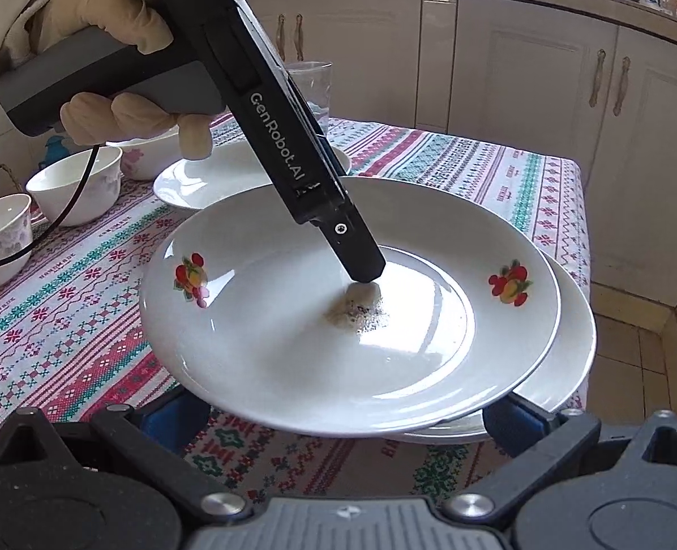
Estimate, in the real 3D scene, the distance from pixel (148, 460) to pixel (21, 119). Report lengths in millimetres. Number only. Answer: 194
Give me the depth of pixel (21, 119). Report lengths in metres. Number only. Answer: 0.160
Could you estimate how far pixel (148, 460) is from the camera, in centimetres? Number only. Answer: 6.8
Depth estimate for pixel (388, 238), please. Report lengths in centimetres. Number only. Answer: 21.1
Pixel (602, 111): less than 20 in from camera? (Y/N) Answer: N
